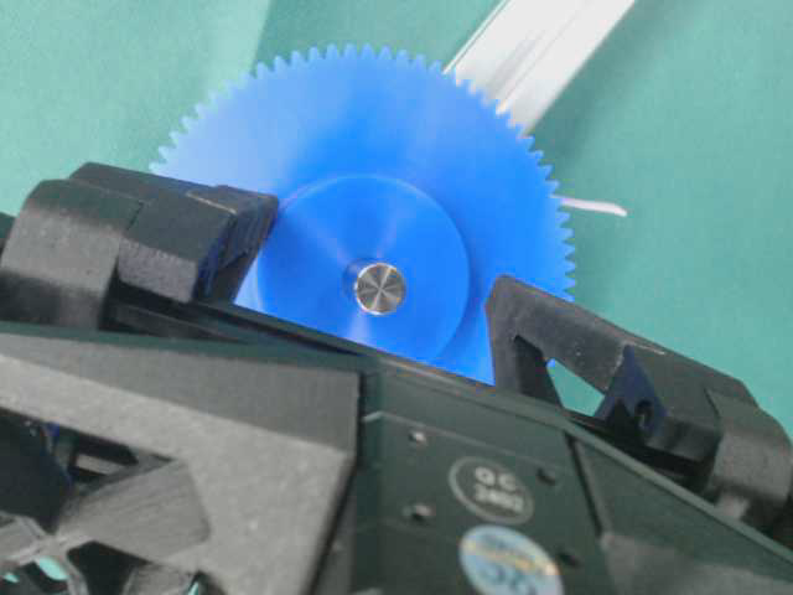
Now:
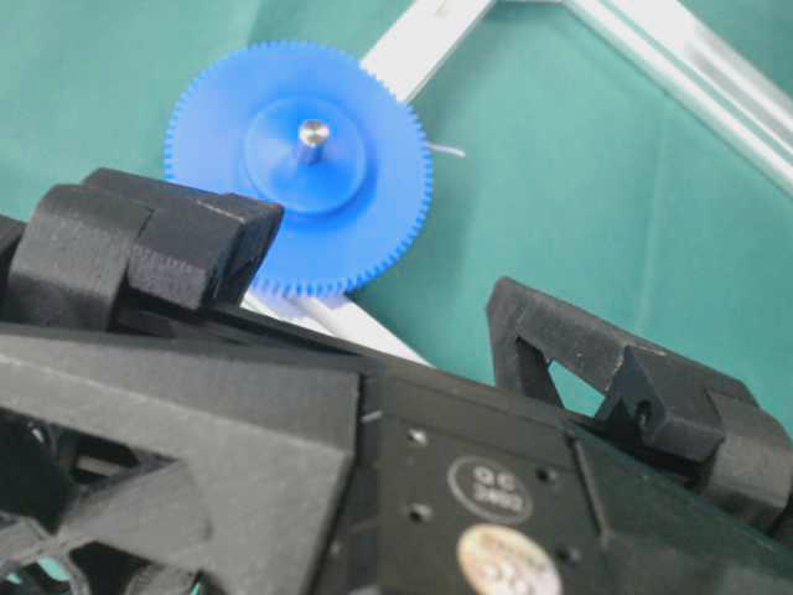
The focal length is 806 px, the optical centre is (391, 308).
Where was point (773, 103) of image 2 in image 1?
out of view
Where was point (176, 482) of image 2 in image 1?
moved
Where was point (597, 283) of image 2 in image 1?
[788, 389]
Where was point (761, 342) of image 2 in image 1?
out of view
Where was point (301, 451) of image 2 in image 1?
moved
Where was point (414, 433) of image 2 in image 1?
moved
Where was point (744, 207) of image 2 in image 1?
out of view
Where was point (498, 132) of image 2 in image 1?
[660, 146]
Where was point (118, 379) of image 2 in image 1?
moved
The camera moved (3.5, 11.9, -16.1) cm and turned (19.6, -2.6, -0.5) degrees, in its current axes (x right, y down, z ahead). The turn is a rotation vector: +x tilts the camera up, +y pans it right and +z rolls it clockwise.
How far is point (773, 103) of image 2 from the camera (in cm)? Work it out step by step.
In image 1: out of view, so can't triangulate
Estimated depth ≈ 40.8 cm
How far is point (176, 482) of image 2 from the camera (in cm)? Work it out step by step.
In image 1: it moved, so can't triangulate
Estimated depth ≈ 9.3 cm
